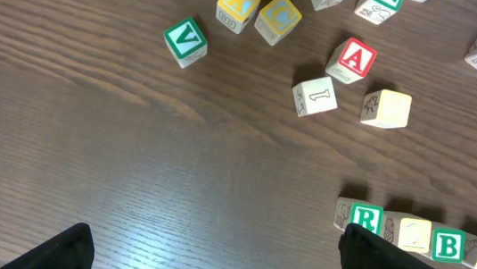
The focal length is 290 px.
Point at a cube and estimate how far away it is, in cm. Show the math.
Location: (278, 18)
Edges: (265, 6), (288, 32)
Size in the image = √((288 − 265)² + (32 − 6)²) = 35 px
True size ≈ 3.2 cm
Depth = focal length × true size ÷ size in the image = 290 × 3.2 ÷ 35 = 26.5 cm
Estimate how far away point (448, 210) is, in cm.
29.8
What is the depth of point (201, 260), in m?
0.288
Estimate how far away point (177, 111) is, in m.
0.290
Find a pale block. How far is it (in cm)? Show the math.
Location: (314, 93)
Edges: (294, 100), (333, 92)
Size in the image = √((333 − 294)² + (100 − 92)²) = 40 px
True size ≈ 3.6 cm
Depth = focal length × true size ÷ size in the image = 290 × 3.6 ÷ 40 = 26.1 cm
